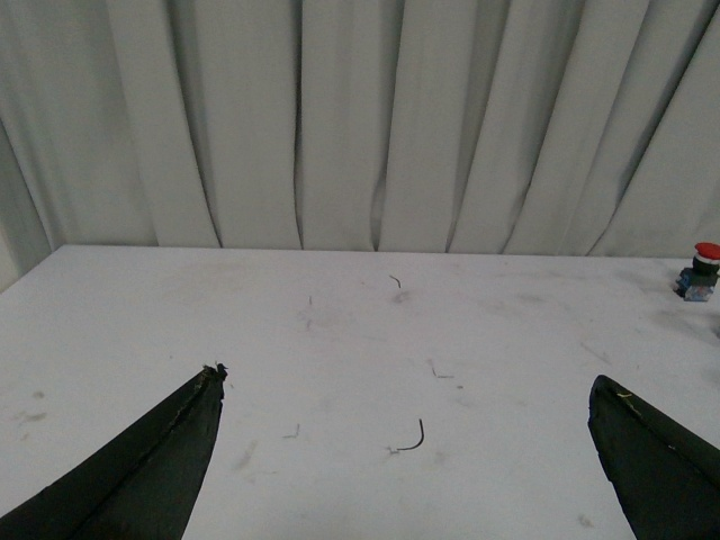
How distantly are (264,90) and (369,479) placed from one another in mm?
446

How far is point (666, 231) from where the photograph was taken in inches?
27.18

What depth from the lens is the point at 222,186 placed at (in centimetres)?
62.0

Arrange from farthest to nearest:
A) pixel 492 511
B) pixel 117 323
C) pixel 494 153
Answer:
pixel 494 153 → pixel 117 323 → pixel 492 511

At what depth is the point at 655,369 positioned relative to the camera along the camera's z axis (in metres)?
0.497

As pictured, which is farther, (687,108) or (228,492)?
(687,108)

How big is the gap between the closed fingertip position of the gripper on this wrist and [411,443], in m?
0.323

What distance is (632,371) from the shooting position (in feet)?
1.620

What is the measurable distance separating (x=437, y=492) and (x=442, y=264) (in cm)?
38.1

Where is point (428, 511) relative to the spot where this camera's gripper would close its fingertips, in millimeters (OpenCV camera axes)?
(43, 160, 242)

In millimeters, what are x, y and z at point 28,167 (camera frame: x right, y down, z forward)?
(-448, -148, 599)

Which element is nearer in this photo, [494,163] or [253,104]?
[253,104]

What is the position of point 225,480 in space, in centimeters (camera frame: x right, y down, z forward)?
(-10.8, 16.4, 35.7)

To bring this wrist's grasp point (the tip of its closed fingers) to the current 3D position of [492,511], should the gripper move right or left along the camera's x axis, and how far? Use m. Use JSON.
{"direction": "right", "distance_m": 0.093}

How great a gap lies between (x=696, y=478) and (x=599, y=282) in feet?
2.150

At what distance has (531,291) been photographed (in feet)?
2.054

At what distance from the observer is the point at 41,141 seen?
0.579 metres

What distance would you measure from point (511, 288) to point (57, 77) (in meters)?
0.636

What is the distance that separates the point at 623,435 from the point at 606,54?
57.3 centimetres

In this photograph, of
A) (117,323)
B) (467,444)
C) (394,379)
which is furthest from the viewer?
(117,323)

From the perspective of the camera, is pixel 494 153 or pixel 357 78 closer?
pixel 357 78

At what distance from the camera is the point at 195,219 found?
2.135 ft

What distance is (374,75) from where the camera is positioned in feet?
1.768

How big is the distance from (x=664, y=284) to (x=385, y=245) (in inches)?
16.47

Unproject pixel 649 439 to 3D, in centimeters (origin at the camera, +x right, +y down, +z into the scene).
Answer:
(5.2, 2.9, 8.0)

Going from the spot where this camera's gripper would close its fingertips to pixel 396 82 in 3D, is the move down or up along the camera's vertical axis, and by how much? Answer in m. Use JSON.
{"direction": "up", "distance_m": 0.256}

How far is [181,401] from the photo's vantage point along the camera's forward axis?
0.275 ft
